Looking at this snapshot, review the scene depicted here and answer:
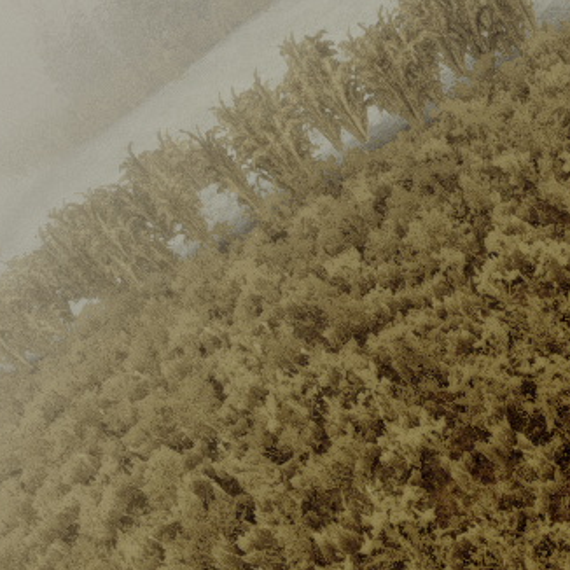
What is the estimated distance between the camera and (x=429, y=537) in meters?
4.63

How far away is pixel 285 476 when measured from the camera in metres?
6.09

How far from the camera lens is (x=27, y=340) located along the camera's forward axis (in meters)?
12.3

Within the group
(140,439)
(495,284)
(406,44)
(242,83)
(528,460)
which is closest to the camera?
(528,460)

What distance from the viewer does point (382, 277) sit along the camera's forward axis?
7.16 m

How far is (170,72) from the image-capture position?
2505cm

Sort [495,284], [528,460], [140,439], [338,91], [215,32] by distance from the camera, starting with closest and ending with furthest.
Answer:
[528,460] < [495,284] < [140,439] < [338,91] < [215,32]

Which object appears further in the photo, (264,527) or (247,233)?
(247,233)

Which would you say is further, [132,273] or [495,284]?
[132,273]

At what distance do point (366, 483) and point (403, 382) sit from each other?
110cm

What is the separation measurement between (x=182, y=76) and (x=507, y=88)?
20.9 m

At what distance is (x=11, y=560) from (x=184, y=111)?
17.3m

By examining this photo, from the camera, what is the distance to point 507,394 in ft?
16.4

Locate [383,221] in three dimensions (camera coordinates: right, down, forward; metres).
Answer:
(1.37, -0.93, 7.91)

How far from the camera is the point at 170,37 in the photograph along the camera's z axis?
2522 cm

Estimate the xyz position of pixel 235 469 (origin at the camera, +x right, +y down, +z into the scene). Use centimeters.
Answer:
(-57, 200, 645)

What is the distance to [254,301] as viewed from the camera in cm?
868

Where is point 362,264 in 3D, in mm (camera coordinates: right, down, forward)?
(969, -291, 7187)

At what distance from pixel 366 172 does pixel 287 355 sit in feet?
11.2

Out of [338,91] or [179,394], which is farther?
[338,91]

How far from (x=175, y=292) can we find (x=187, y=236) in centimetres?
120

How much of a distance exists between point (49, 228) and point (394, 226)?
885 centimetres
